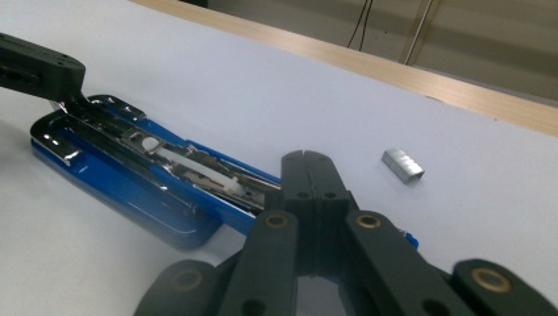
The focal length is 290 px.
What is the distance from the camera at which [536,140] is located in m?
0.215

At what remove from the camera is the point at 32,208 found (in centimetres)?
14.6

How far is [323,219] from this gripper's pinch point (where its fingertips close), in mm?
38

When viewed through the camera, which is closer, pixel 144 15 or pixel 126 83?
pixel 126 83

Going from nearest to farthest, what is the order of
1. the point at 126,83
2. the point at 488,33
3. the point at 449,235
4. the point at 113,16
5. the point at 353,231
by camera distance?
the point at 353,231, the point at 449,235, the point at 126,83, the point at 113,16, the point at 488,33

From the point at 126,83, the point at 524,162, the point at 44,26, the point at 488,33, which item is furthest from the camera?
the point at 488,33

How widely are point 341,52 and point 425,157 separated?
0.689ft

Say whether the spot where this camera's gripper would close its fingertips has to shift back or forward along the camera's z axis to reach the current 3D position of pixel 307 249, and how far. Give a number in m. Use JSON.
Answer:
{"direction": "back", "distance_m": 0.036}

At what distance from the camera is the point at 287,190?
0.261 ft

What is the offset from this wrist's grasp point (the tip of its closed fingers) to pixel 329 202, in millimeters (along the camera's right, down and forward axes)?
(4, 5, -38)

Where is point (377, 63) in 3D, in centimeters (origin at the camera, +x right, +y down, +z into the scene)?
(11.6, -11.1, 33.7)

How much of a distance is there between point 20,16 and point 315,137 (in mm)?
365

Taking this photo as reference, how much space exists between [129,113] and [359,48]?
1241mm

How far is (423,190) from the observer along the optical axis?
0.565 feet

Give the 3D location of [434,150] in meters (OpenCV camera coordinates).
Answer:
(0.109, -0.005, 0.198)

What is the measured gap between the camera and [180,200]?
0.437 ft

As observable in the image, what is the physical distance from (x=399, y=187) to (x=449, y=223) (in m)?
0.032

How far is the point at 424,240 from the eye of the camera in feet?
0.484

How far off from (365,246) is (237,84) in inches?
8.25

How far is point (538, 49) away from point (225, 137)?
1350mm

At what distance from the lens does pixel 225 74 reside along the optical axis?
0.841 feet

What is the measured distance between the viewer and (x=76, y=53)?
0.876 ft

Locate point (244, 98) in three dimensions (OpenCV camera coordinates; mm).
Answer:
(-28, -48, 231)

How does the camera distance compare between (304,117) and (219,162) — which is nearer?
(219,162)

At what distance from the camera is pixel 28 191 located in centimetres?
15.3

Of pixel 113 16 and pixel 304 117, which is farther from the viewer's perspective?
pixel 113 16

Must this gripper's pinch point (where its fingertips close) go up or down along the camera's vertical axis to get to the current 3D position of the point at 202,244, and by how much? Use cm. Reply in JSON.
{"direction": "down", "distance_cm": 3.5}
